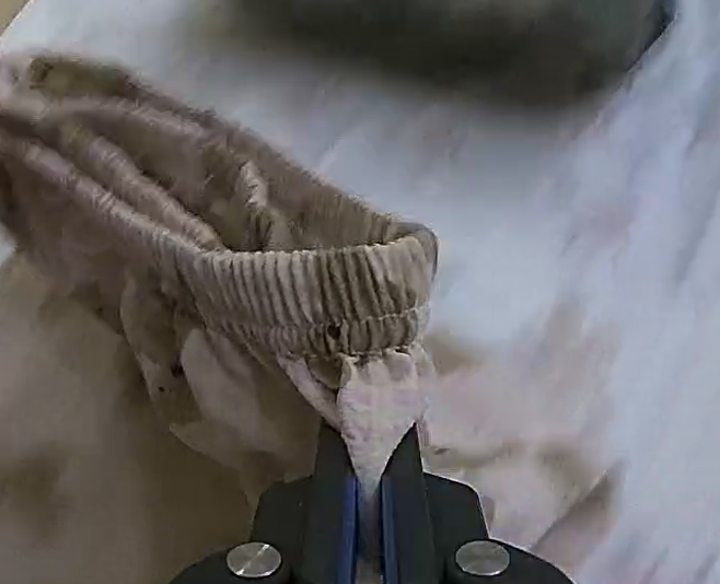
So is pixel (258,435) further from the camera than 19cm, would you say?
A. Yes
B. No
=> B
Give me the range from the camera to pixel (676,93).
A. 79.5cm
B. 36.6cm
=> B
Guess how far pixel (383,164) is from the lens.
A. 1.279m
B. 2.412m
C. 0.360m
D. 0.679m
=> C
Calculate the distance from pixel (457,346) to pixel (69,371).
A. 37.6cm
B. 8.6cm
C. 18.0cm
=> C
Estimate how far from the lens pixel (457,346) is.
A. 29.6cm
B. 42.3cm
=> A
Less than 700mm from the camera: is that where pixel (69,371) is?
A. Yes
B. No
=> A
